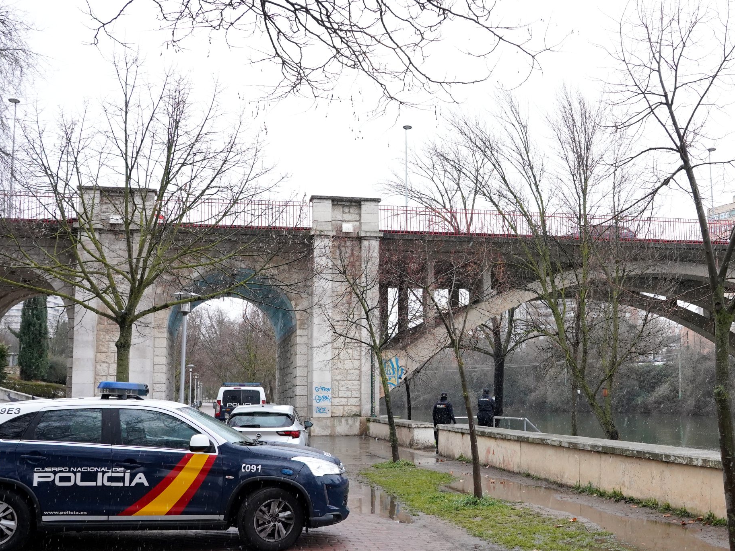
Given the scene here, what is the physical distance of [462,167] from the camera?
20.0 m

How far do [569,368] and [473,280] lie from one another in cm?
766

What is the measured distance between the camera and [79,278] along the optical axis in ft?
70.7

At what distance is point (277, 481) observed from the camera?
8.23 m

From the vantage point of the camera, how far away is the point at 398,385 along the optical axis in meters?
29.7

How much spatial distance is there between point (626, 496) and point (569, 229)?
40.3 ft

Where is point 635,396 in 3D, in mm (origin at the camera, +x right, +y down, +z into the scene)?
(23265, 10529, 67398)

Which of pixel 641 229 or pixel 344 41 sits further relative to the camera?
pixel 641 229

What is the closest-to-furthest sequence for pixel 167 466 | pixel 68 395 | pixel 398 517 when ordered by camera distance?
pixel 167 466, pixel 398 517, pixel 68 395

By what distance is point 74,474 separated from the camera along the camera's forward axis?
8039 mm

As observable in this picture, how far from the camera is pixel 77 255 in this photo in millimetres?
18405

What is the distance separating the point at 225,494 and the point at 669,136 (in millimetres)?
5427

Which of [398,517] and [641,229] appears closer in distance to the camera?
[398,517]

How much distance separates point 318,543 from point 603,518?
3619 mm

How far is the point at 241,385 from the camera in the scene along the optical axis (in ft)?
86.0

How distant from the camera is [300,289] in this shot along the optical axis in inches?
1113

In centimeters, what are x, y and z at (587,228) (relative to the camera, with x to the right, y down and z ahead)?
(521, -111, 1852)

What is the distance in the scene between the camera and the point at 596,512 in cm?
1025

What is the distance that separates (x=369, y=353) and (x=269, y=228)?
20.3 ft

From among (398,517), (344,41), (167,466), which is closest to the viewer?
(344,41)

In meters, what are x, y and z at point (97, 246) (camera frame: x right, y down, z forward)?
(-5.83, -0.61, 18.34)

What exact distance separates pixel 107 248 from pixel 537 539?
59.7 feet

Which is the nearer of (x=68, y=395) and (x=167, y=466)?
(x=167, y=466)
